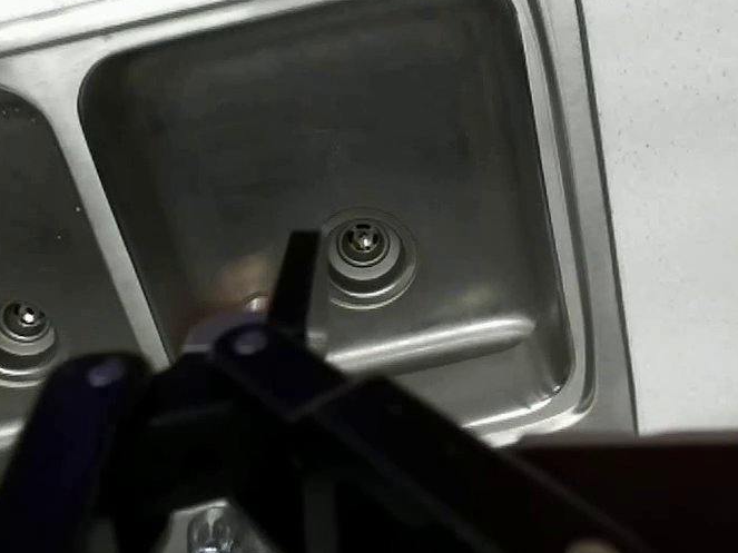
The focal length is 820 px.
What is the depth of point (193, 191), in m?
0.793
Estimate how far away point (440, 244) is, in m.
0.830
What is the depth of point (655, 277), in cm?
72.8
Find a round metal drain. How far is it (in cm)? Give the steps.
Location: (10, 343)
Opposite edges: (5, 385), (12, 299)
Span in pixels = √((12 - 5)² + (385 - 299)²) = 86 px
Real span ≈ 9.3 cm
Distance from the camera = focal length × real span / span in pixels = 820 × 9.3 / 86 = 88.7 cm
